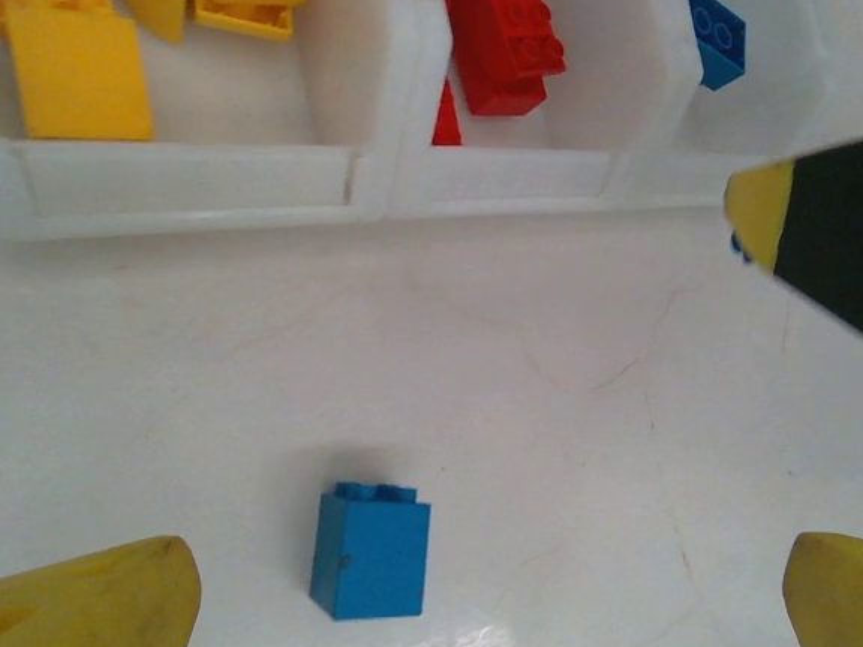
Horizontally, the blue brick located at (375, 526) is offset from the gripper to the left.
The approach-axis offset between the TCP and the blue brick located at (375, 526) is 3 in.
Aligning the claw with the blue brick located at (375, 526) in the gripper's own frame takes 1 in to the left and 3 in down.
